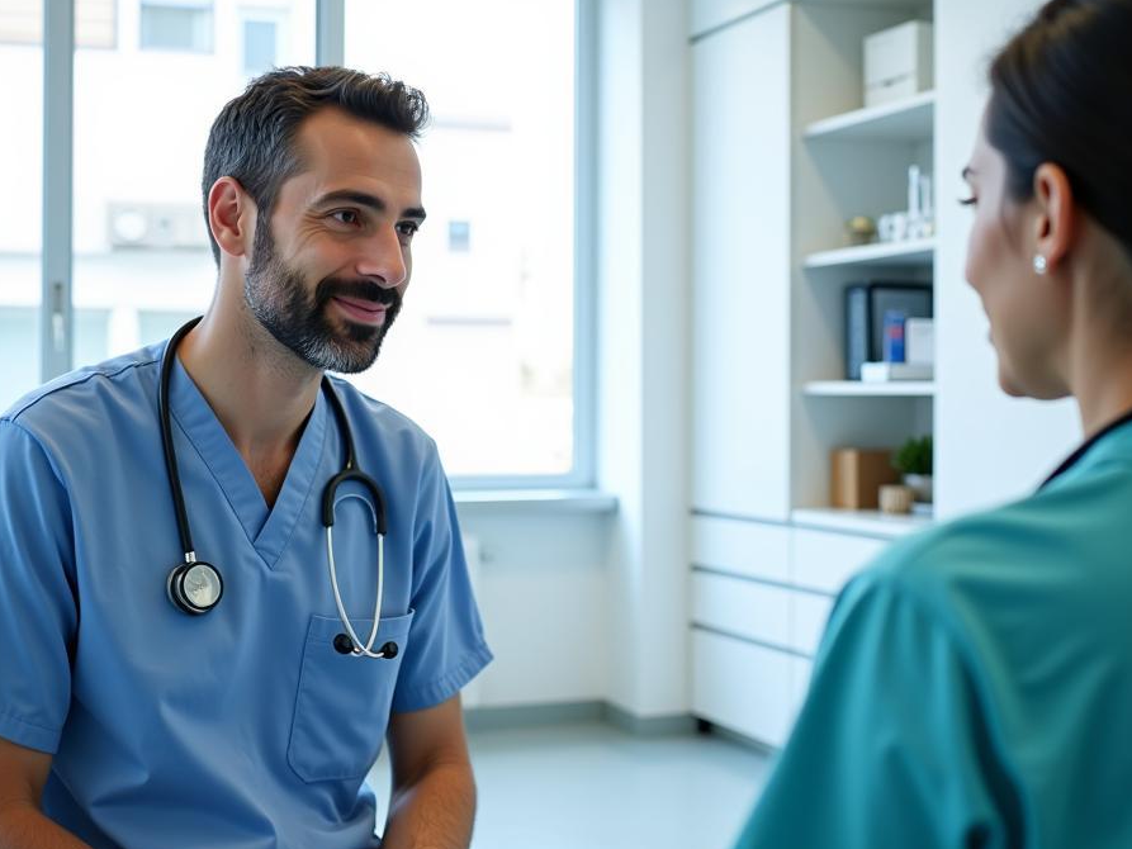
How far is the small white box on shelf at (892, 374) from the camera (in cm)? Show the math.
Edges: (860, 373), (933, 373)
True span: about 20.0 cm
Span in the image = 933 - 860 = 73 px
Focal length: about 1420 px
Distance = focal length * true span / span in the image = 1420 * 20.0 / 73 = 389.0 cm
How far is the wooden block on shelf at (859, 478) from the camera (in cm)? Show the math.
Edges: (829, 478), (897, 478)
True span: about 19.4 cm
Span in the image = 897 - 829 = 68 px
Distance = focal length * true span / span in the image = 1420 * 19.4 / 68 = 405.1 cm
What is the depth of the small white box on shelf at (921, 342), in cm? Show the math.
Edges: (919, 318), (919, 370)
True span: about 14.6 cm
Span in the image = 370 - 318 = 52 px
Distance = focal length * true span / span in the image = 1420 * 14.6 / 52 = 398.7 cm
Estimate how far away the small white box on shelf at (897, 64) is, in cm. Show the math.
Edges: (898, 24), (898, 102)
True span: about 21.3 cm
Span in the image = 102 - 24 = 78 px
Distance = focal length * true span / span in the image = 1420 * 21.3 / 78 = 387.8 cm
